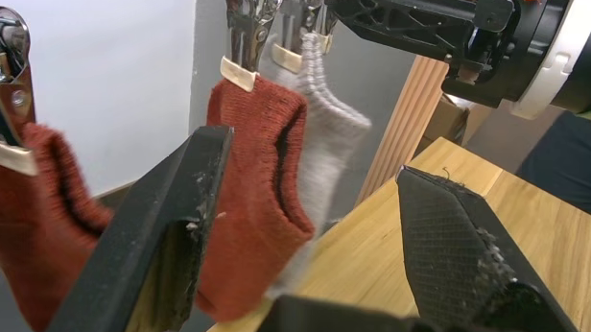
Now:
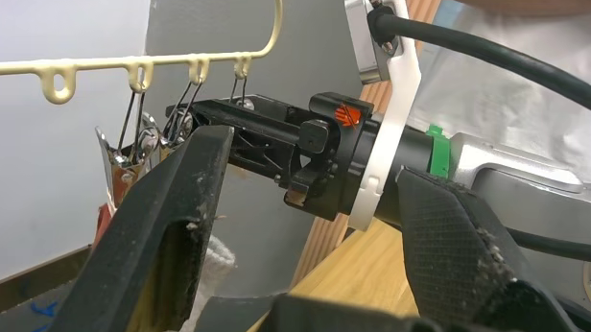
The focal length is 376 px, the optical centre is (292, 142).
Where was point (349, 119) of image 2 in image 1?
moved
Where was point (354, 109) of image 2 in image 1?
moved
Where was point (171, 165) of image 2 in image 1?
on the gripper
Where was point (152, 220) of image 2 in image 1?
on the gripper
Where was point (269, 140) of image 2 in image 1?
moved
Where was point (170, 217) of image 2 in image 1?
on the gripper
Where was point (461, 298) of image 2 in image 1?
on the gripper
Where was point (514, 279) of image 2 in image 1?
on the gripper
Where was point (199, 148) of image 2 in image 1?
on the gripper
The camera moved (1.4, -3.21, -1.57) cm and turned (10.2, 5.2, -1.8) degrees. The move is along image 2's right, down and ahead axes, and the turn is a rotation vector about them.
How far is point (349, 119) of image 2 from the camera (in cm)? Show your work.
In image 1: it moved, so can't triangulate
Estimated depth ≈ 14.6 cm
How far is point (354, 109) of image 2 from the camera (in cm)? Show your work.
In image 1: it moved, so can't triangulate
Estimated depth ≈ 14.6 cm
